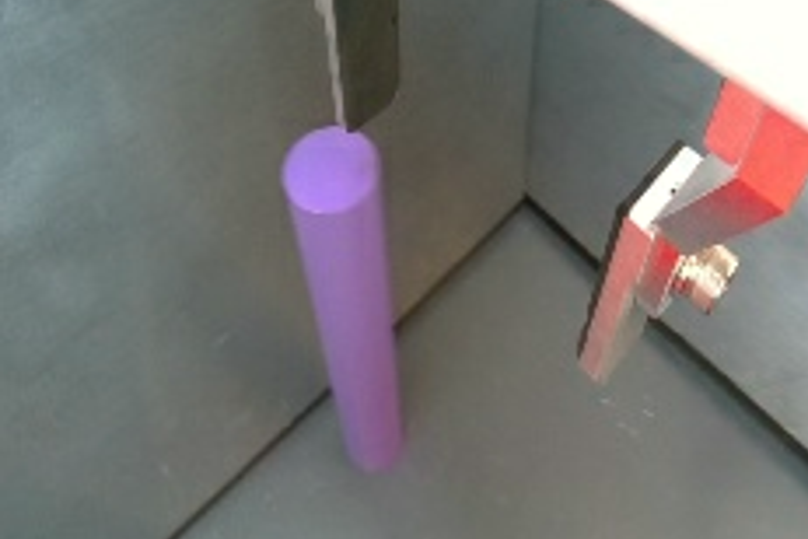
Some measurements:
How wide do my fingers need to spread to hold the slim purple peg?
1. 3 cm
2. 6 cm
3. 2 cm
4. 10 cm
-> 1
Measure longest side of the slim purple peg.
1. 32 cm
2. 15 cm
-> 2
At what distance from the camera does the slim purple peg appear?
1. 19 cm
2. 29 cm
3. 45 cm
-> 1
